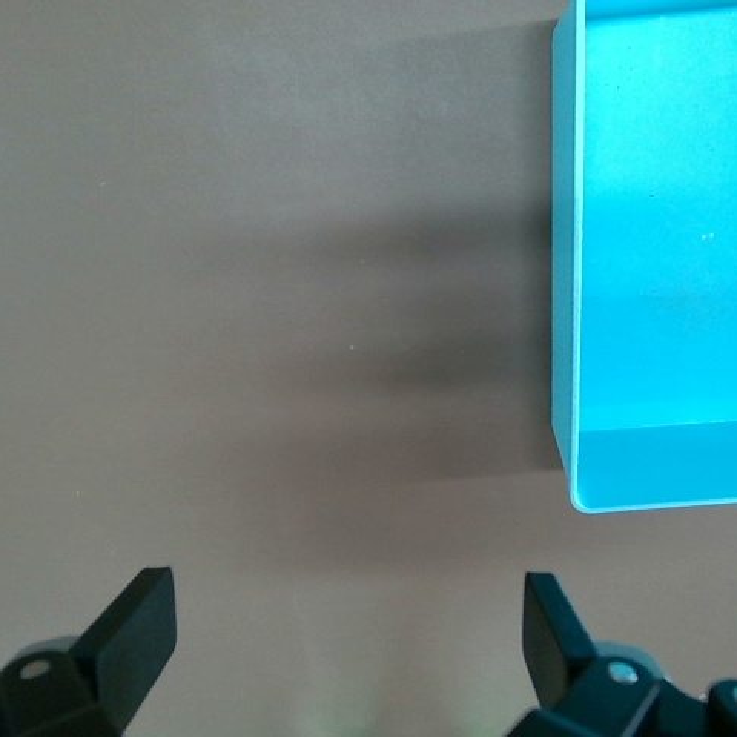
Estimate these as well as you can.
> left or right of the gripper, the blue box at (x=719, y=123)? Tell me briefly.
Should be right.
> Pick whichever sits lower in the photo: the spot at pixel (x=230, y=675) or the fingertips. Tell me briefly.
In the photo, the spot at pixel (x=230, y=675) appears lower than the fingertips.
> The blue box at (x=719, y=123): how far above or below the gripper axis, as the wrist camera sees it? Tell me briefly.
7.9 inches up in the wrist view.
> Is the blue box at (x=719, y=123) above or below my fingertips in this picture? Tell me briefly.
In the picture, the blue box at (x=719, y=123) is above the fingertips.
